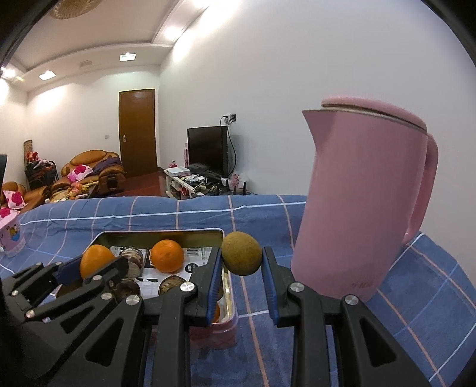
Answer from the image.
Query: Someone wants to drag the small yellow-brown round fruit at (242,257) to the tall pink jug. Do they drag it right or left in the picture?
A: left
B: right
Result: B
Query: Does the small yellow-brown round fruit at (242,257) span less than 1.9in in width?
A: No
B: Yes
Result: B
